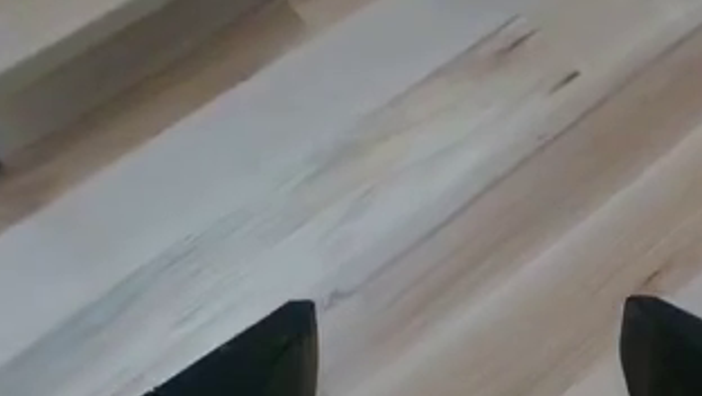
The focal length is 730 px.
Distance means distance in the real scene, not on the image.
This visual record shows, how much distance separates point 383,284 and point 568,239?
0.07 m

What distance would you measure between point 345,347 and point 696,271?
138 millimetres

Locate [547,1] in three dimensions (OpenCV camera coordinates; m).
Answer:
(0.088, -0.088, 0.320)

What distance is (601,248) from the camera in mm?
277

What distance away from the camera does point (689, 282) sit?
0.888 ft

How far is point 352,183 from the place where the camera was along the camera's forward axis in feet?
0.95

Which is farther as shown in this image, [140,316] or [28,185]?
[28,185]

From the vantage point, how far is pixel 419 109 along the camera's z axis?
301 mm

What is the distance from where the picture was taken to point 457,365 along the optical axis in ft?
0.86

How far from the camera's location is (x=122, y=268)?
27.9 cm

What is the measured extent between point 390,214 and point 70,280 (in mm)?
122

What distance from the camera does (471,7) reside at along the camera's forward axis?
319mm

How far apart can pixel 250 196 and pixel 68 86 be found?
92mm

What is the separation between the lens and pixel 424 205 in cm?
28.5

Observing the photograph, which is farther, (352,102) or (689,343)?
(352,102)

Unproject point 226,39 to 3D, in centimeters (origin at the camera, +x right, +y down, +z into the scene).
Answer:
(-5.3, -6.7, 31.6)

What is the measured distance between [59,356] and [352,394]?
0.11 meters

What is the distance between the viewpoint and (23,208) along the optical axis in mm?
289

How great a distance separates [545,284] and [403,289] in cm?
5.4

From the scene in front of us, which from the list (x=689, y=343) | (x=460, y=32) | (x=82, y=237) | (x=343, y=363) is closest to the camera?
(x=689, y=343)

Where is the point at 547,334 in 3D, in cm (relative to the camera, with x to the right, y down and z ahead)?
(7.3, 5.1, 26.5)

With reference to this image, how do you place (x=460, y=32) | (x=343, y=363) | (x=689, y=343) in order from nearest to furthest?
(x=689, y=343) → (x=343, y=363) → (x=460, y=32)

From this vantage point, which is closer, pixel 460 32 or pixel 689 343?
pixel 689 343
